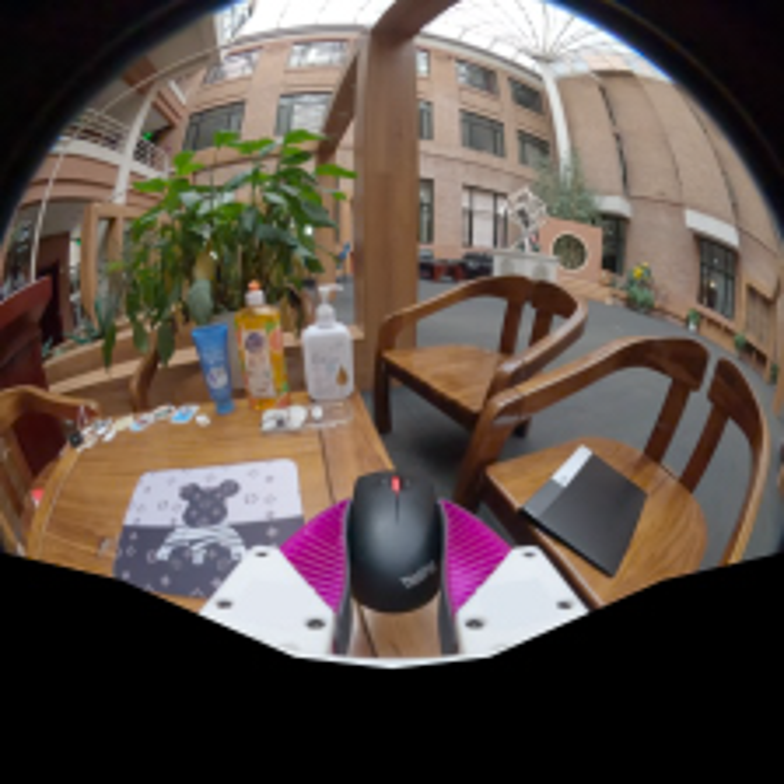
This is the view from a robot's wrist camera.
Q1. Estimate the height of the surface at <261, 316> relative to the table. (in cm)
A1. 16.6

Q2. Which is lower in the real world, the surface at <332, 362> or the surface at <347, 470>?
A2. surface at <347, 470>

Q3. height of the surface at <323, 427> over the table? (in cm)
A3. 0.0

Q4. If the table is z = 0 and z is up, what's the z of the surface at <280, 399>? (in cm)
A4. 1.8

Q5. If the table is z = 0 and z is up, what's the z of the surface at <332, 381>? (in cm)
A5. 4.0

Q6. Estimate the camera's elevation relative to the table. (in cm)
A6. 26.4

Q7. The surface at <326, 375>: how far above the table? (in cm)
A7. 5.3

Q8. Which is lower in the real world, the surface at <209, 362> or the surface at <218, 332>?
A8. surface at <209, 362>

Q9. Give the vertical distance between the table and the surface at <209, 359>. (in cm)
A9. 10.3

